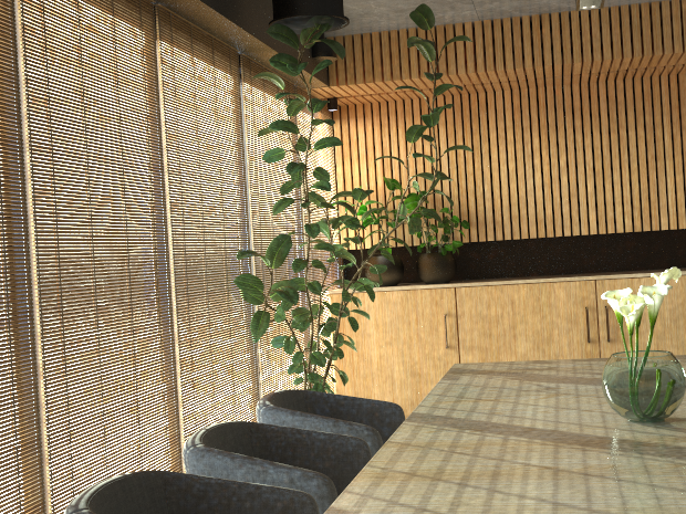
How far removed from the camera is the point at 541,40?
8805 mm

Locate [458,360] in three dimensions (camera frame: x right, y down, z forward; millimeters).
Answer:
(1046, 940, 8858)

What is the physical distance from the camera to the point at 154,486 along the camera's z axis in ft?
10.5

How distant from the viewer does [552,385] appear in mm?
4539

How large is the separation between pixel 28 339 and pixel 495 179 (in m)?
6.11

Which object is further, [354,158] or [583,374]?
[354,158]

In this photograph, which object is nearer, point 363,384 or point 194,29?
point 194,29

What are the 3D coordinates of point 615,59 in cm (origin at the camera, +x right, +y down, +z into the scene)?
(224, -163, 802)

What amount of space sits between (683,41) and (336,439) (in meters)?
5.42

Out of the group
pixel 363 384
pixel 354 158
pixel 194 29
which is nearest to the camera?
pixel 194 29

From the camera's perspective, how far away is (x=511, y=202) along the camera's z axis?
9.33 meters

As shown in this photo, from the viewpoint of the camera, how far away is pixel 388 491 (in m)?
2.72

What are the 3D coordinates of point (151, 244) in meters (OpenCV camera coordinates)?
(-1.07, -0.07, 5.48)

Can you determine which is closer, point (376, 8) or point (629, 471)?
point (629, 471)

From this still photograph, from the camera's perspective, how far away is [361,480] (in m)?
2.88

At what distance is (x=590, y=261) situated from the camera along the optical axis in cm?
938

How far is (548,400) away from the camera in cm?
410

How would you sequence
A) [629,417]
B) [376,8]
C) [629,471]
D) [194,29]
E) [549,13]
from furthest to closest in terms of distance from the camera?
1. [549,13]
2. [376,8]
3. [194,29]
4. [629,417]
5. [629,471]

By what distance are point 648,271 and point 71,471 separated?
6125mm

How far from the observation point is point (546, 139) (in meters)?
9.25

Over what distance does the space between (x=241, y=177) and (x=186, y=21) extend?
1260mm

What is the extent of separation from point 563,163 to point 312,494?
6414 millimetres

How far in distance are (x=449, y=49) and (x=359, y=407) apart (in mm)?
4274
